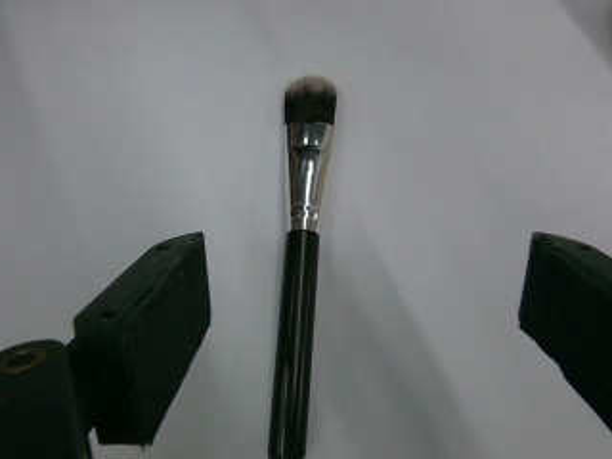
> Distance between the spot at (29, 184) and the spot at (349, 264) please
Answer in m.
Approximately 0.119 metres.
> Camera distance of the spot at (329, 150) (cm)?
It's 16.4 centimetres away.
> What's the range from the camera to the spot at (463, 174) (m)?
It's roughly 0.169 metres from the lens.
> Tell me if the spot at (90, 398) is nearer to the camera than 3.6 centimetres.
no
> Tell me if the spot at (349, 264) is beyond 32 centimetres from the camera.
no
